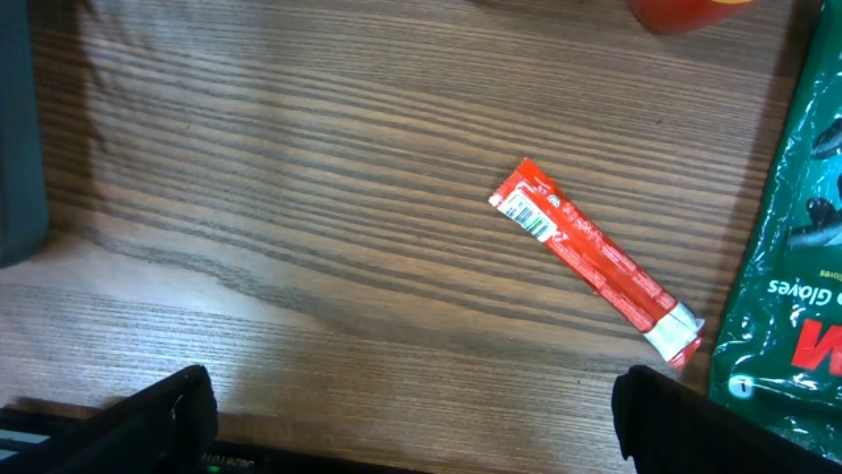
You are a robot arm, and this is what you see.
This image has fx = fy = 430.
Question: If the green pouch were nudged slightly to the right from the camera's view, would the green pouch and the slim red stick sachet at <530, 199> end up further apart or closer together? Format: JSON
Answer: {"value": "further apart"}

Question: Along the camera's left-right direction, which way would the slim red stick sachet at <530, 199> have to move to get farther from the green pouch: right or left? Format: JSON
Answer: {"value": "left"}

Question: Scanning the photo from top to bottom, which of the green pouch or the slim red stick sachet at <530, 199> would you reach last? Format: JSON
Answer: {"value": "the green pouch"}

